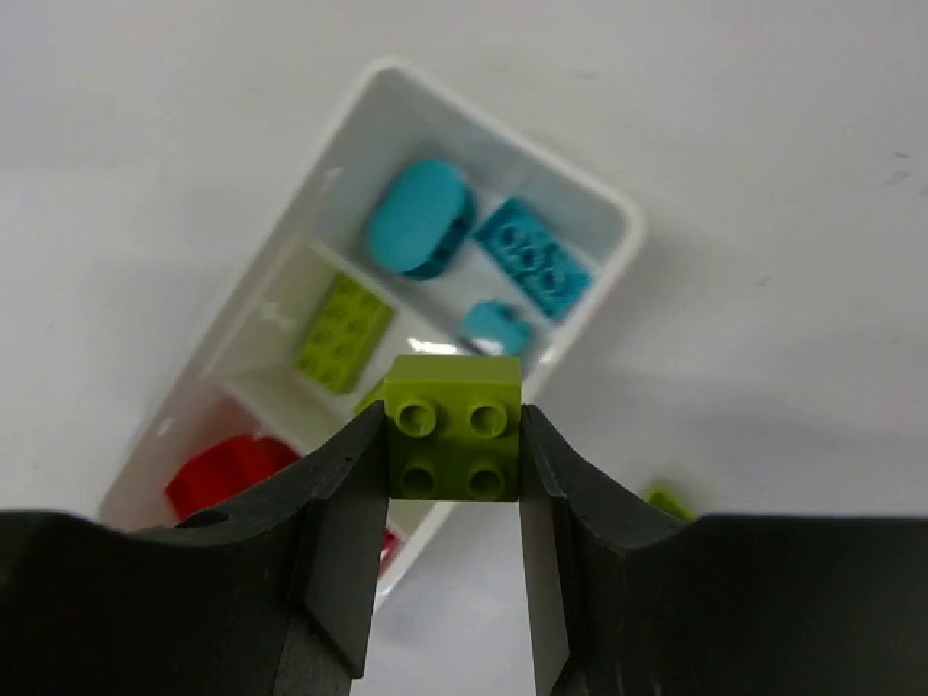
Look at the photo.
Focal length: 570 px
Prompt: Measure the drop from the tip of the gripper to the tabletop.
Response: 0.173 m

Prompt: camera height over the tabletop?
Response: 0.318 m

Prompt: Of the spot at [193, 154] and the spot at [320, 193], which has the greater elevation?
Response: the spot at [320, 193]

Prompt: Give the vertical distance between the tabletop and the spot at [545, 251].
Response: 0.024 m

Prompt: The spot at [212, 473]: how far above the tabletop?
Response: 0.088 m

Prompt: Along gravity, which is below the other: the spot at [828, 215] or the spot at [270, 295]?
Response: the spot at [828, 215]

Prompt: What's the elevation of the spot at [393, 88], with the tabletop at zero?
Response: 0.083 m

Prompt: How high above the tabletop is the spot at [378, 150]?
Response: 0.060 m

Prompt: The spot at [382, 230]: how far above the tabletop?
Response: 0.037 m

